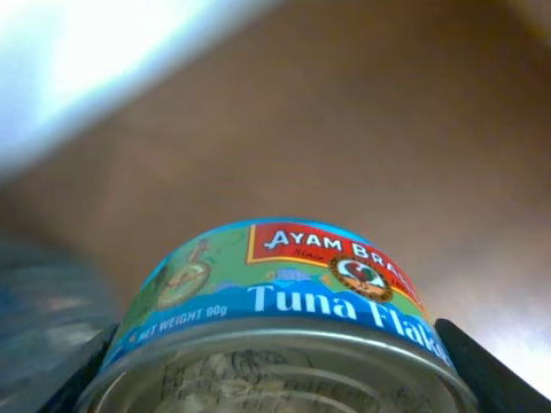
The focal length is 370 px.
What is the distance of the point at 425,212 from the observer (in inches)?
16.87

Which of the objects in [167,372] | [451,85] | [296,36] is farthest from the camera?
[296,36]

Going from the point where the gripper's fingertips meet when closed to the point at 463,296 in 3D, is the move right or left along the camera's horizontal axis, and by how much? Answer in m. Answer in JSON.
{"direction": "right", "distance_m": 0.206}

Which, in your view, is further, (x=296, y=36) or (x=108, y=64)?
(x=296, y=36)

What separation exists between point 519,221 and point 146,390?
1.502 ft

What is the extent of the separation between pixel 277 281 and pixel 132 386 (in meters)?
0.03

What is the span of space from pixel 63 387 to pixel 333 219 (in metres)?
0.39

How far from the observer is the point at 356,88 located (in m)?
0.47

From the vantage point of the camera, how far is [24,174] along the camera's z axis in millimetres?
510

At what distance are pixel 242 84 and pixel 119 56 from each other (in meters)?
0.15

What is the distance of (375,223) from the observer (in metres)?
0.43

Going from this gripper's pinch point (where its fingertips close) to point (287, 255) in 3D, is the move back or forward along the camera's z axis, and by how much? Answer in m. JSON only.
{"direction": "back", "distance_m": 0.023}

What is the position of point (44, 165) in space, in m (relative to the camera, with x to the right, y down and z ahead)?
(-0.314, -0.055, 0.509)

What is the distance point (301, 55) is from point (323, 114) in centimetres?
8.7

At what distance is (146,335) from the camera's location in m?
0.06

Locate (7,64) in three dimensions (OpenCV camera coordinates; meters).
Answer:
(-0.262, -0.139, 0.367)

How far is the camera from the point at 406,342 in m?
0.06

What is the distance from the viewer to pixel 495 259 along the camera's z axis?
0.41 meters

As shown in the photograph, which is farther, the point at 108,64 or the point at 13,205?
the point at 13,205

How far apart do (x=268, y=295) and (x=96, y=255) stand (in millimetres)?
475

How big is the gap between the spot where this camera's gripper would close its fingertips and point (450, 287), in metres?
0.37

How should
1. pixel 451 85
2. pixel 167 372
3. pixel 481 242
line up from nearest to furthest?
pixel 167 372 → pixel 481 242 → pixel 451 85

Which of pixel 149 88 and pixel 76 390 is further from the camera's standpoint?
pixel 149 88

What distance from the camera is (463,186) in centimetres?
42.8

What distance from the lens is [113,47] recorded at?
0.42m

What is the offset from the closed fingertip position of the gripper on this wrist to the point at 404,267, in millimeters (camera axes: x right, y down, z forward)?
(146, 36, 327)

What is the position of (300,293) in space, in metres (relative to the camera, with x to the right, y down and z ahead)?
(0.004, 0.014, 0.062)
